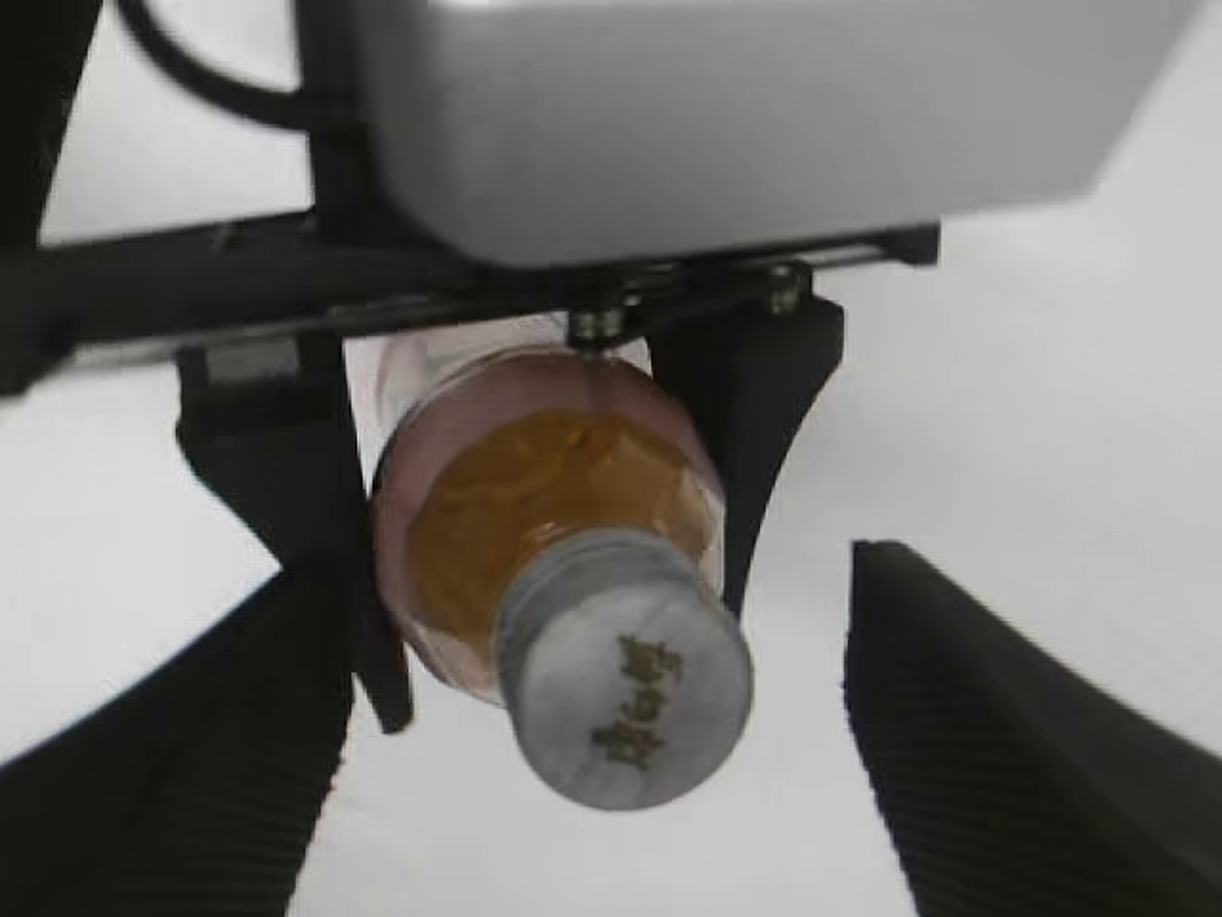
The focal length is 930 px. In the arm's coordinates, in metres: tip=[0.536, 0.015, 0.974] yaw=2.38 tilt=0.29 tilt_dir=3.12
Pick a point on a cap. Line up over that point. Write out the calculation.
Cap: at (625, 667)
Where the gripper would land: (606, 618)
Gap right in the image ≈ -0.002 m
Gap up in the image ≈ 0.002 m
Image right, in the arm's axes = (cos(yaw), sin(yaw)) = (cos(2.38), sin(2.38)) = (-0.724, 0.690)
Image up, in the arm's axes = (-sin(yaw), cos(yaw)) = (-0.690, -0.724)
Move = gap right × image right + gap up × image up = -0.002 × (-0.724, 0.690) + 0.002 × (-0.690, -0.724) = (0.000, -0.003) m
Target = tip + move = (0.536, 0.015) + (0.000, -0.003) = (0.536, 0.012) m
Length of the move = √(0.000² + (-0.003)²) = 0.003 m
Lined up to begin with (within 0.02 m)? 0.003 < 0.02, so yes
